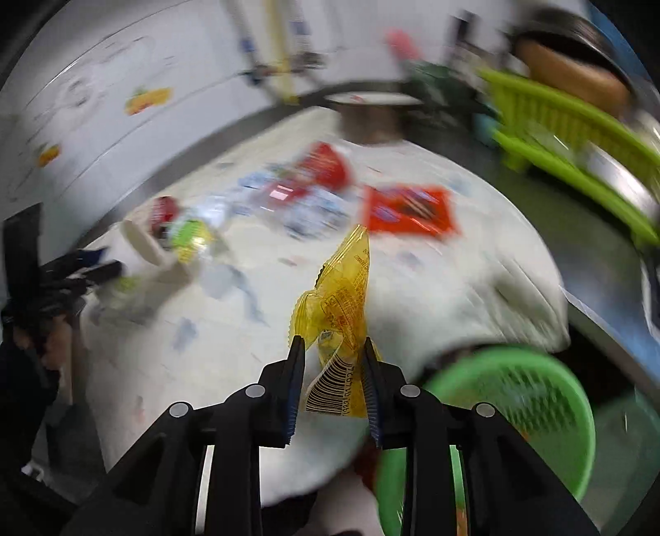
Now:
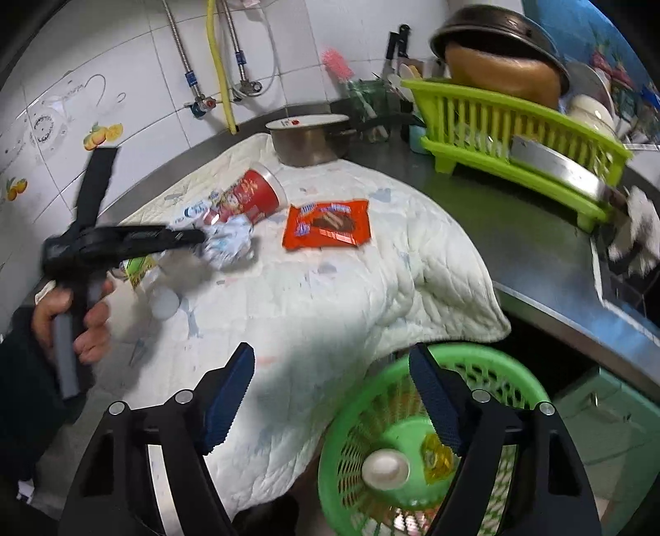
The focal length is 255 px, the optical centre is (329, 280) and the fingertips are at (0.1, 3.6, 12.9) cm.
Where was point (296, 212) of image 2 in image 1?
[375, 193]
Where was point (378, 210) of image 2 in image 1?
[458, 203]
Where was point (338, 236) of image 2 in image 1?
[421, 225]
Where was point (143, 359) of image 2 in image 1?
[191, 344]
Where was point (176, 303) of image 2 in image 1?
[233, 282]
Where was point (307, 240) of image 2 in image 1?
[385, 225]
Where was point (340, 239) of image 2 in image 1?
[424, 229]
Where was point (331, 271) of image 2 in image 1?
[412, 262]
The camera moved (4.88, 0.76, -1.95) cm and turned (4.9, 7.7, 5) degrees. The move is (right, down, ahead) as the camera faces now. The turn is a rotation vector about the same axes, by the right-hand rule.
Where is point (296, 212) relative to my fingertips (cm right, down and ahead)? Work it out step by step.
In image 1: (375, 193)
Lens distortion: small
Corrected for the turn = (375, 193) rotated by (-4.9, -7.7, -5) degrees = (333, 216)
Shift in x = 333 - 296 = 37 px
Pixels from centre = 333 - 329 = 4 px
Depth = (focal length × move right - pixels from centre × move ahead) / shift = (255 × 4.88 - 4 × (-1.95)) / 37 = (1244.4 - (-7.8)) / 37 = 1252.2 / 37 = 33.8 cm
Right of the camera ≈ -4.5 cm
Down from the camera ≈ -9.4 cm
Offset = (right, down, depth) - fingertips = (-4.5, -9.4, 33.8) - (0.1, 3.6, 12.9) = (-4.6, -13.0, 20.9) cm
Between the fingers? no
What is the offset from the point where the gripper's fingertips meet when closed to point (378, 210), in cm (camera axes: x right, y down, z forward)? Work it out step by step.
In image 1: (458, 203)
Lens distortion: too large to triangulate
Depth ≈ 34.6 cm
Right of the camera ≈ 6.8 cm
Down from the camera ≈ -9.9 cm
Offset = (right, down, depth) - fingertips = (6.8, -9.9, 34.6) - (0.1, 3.6, 12.9) = (6.7, -13.5, 21.7) cm
Between the fingers? no
